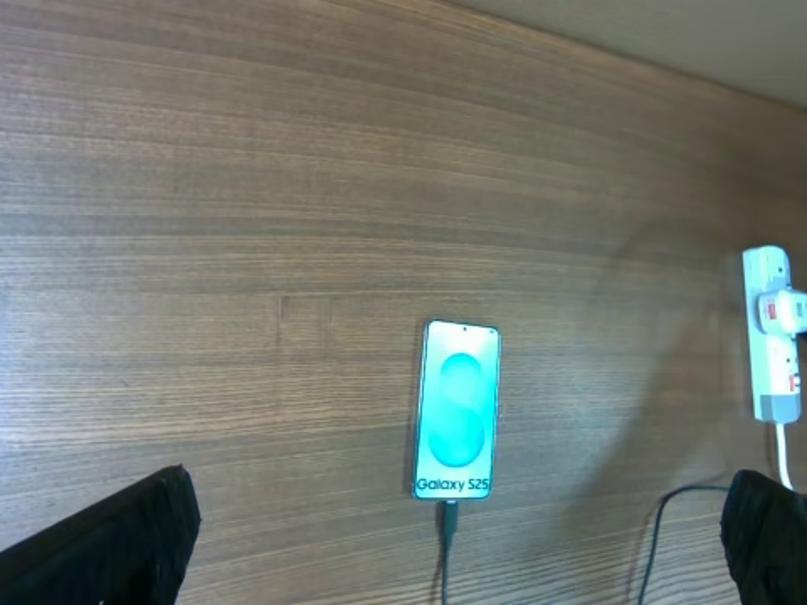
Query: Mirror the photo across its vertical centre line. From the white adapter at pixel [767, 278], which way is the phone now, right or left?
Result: right
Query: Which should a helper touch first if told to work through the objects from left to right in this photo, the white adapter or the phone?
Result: the phone
